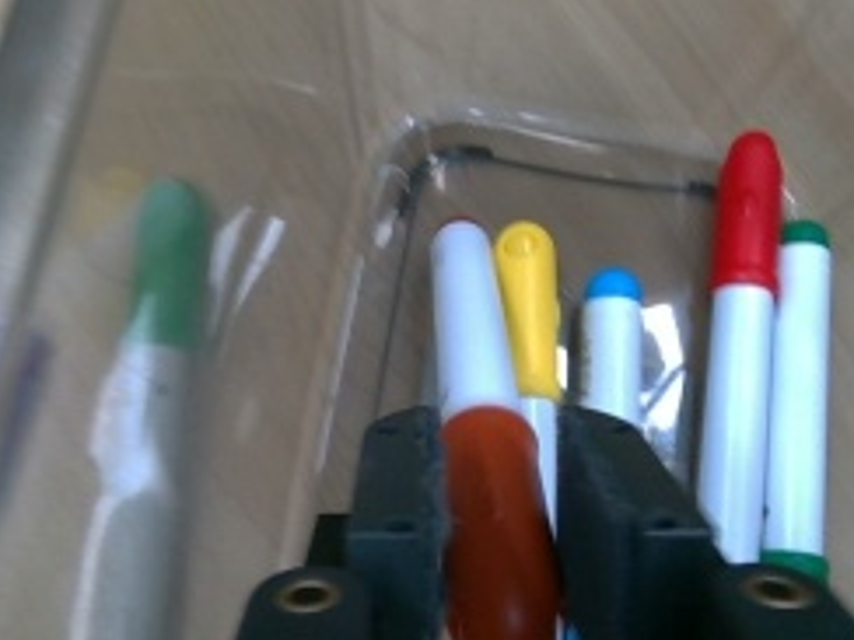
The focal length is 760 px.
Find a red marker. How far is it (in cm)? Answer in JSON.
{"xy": [747, 313], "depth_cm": 18.8}
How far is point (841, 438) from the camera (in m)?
0.202
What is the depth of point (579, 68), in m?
0.225
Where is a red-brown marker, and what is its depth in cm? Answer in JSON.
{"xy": [495, 505], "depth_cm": 9.7}
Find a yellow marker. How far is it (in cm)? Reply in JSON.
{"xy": [526, 295], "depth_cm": 18.3}
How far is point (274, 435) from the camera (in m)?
0.194
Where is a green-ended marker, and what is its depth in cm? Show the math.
Position in the image: (799, 400)
Edges: (770, 399), (826, 400)
Apparent size = sqrt((826 - 770)^2 + (400 - 399)^2) = 56 px
Physical size: about 1.4 cm
Depth = focal length * physical size / apparent size = 760 * 1.4 / 56 = 19.0 cm
